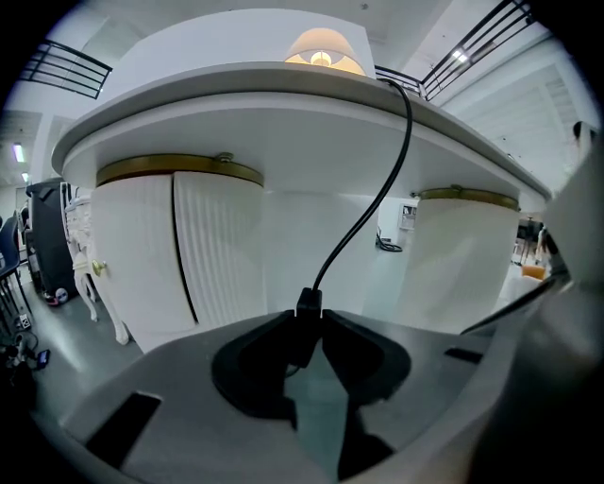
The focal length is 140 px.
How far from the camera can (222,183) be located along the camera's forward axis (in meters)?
0.189

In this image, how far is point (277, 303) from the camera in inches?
27.65

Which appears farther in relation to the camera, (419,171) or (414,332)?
(419,171)

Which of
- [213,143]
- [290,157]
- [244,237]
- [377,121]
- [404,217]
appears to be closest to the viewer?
[377,121]

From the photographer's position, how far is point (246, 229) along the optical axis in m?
0.253

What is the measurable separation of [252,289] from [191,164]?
0.252m

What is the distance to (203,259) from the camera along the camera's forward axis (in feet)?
0.592

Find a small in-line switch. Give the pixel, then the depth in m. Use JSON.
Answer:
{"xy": [309, 301], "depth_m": 0.098}

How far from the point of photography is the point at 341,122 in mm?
96

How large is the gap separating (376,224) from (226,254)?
613mm

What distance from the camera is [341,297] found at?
69.0cm

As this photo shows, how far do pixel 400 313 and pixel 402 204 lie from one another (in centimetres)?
362.5

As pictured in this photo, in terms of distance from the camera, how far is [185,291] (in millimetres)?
163

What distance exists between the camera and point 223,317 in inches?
8.49

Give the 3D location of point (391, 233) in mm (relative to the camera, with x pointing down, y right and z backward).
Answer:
(-196, 2223, -3319)

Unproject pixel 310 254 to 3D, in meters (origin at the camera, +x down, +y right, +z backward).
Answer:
(0.064, 0.027, -0.646)

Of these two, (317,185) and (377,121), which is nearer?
(377,121)

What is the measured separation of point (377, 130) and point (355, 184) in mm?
301
